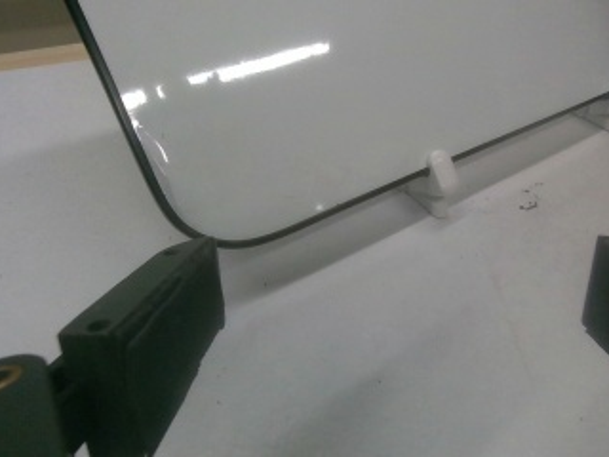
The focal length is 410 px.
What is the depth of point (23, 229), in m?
0.199
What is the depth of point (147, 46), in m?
0.146
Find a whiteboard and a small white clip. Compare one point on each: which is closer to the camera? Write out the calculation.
Whiteboard: at (290, 101), depth ≈ 17.0 cm
Small white clip: at (432, 187), depth ≈ 20.8 cm
Comparison: 17.0 < 20.8
Closer: whiteboard
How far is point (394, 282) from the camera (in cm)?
19.0
